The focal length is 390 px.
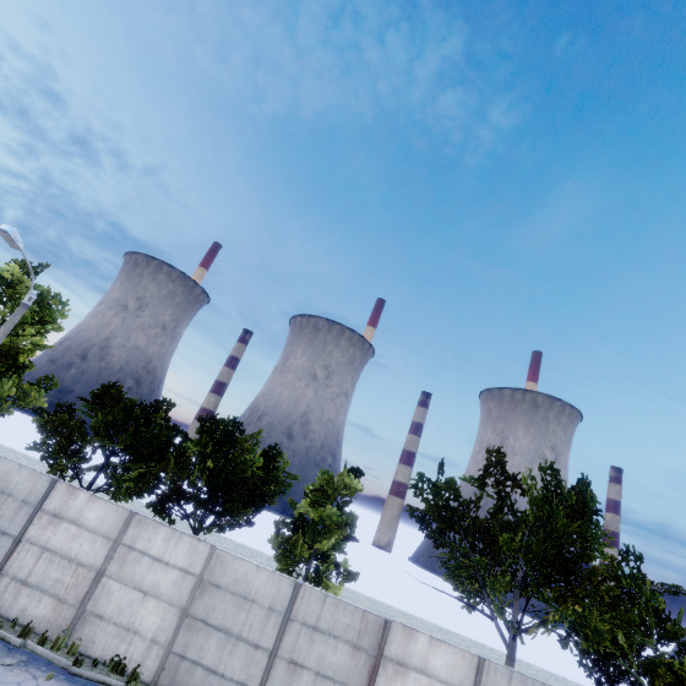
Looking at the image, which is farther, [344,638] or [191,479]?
[191,479]

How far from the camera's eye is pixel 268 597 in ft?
39.9

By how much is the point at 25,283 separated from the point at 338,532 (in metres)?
18.0

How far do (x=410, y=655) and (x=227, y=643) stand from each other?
538cm

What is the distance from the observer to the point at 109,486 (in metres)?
18.1

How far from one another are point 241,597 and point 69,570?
17.7ft

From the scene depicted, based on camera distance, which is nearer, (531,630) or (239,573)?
(239,573)

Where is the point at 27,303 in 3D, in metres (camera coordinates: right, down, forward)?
(-11.31, -1.43, 14.51)

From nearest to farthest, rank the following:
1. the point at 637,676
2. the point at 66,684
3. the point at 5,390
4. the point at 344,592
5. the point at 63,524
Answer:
the point at 66,684 → the point at 63,524 → the point at 637,676 → the point at 5,390 → the point at 344,592

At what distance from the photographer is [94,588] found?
12.3 metres

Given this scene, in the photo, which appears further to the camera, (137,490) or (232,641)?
(137,490)

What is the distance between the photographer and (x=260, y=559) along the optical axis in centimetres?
3285

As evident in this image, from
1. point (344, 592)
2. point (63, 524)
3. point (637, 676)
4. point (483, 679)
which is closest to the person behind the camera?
point (483, 679)

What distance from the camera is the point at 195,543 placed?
1282 cm

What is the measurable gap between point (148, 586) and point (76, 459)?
6.51 m

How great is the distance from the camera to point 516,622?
14.5 metres

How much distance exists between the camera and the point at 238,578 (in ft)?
40.5

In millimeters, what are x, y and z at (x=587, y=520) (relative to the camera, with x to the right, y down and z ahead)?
(9424, 6812, 14930)

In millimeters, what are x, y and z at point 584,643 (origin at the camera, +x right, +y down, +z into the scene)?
(8941, 11076, 14444)

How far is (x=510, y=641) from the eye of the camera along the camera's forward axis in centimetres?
1521

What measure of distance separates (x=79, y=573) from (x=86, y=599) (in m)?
0.78

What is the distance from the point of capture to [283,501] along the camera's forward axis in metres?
77.4

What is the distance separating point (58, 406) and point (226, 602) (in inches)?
432
